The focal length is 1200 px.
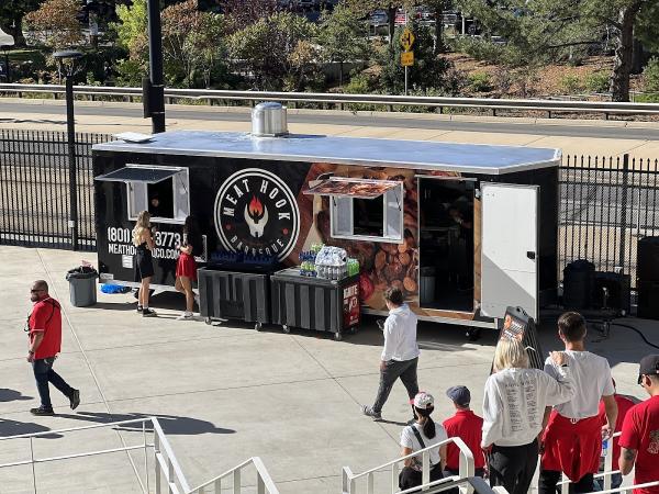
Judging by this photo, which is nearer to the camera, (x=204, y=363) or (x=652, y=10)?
(x=204, y=363)

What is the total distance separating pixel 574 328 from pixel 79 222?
1651 centimetres

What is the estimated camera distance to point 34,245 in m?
22.2

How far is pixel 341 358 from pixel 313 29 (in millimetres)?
41163

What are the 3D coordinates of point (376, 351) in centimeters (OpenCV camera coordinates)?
(60, 135, 1541)

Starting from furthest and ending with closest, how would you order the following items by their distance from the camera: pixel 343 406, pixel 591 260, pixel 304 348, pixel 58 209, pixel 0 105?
pixel 0 105 > pixel 58 209 > pixel 591 260 > pixel 304 348 > pixel 343 406

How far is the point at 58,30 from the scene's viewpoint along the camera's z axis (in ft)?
198

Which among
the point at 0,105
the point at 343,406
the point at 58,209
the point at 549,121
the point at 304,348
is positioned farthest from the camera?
the point at 0,105

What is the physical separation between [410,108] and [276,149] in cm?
2588

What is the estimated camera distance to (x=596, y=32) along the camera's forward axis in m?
45.1

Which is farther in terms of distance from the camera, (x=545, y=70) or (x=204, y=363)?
(x=545, y=70)

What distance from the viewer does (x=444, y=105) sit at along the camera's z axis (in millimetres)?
39906

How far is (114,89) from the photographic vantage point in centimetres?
4650

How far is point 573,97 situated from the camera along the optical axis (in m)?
46.2

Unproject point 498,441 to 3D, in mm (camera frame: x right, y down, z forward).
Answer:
(1197, 1384, 8523)

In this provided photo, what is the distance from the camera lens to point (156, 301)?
18250 mm

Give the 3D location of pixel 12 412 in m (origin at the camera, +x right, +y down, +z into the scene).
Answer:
(-3.48, 1.82, 13.19)

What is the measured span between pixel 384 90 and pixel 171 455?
41109 mm

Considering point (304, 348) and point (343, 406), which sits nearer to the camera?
point (343, 406)

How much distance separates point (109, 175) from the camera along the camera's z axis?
17719 mm

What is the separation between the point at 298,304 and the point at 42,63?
168 feet

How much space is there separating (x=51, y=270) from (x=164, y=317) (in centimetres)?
374

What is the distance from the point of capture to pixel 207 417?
1293cm
